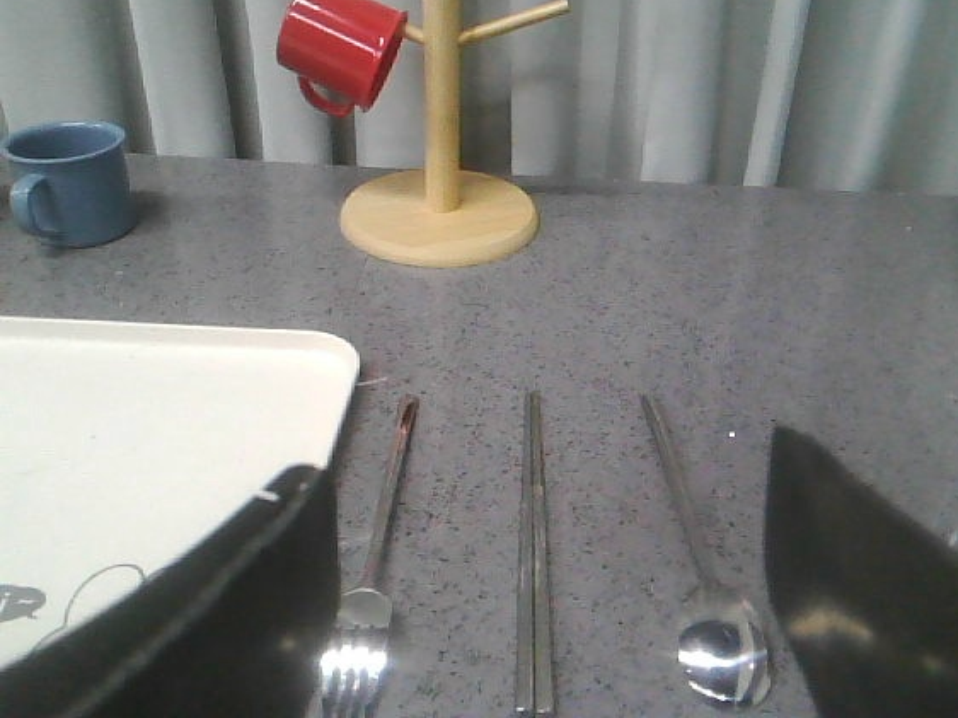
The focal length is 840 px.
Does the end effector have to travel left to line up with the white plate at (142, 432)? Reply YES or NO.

YES

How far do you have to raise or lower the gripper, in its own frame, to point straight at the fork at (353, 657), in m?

Down by 0.174 m

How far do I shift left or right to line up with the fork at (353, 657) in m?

Left by 0.076 m

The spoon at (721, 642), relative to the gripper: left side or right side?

Right

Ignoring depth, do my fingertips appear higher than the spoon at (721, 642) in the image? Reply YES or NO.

YES

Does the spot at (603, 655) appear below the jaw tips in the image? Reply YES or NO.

YES

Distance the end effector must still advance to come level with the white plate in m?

0.268 m

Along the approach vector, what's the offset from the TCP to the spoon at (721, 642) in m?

0.170 m

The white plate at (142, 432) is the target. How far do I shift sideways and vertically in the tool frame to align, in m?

Left by 0.202 m, down by 0.143 m

